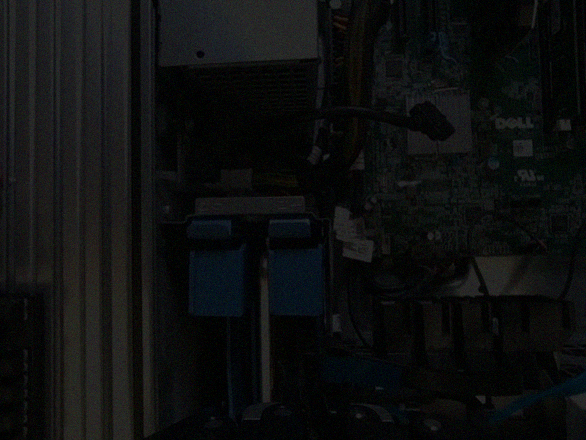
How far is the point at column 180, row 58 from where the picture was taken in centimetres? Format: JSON {"value_cm": 16.2}
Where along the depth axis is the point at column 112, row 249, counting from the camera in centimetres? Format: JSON {"value_cm": 33.3}
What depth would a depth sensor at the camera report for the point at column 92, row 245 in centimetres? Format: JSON {"value_cm": 33.3}
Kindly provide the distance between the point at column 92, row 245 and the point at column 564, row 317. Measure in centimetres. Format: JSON {"value_cm": 32.5}
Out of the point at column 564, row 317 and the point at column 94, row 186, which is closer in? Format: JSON {"value": "point at column 564, row 317"}
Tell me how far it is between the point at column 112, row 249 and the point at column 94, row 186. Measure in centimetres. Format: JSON {"value_cm": 5.4}
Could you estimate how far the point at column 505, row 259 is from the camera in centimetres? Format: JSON {"value_cm": 31.2}
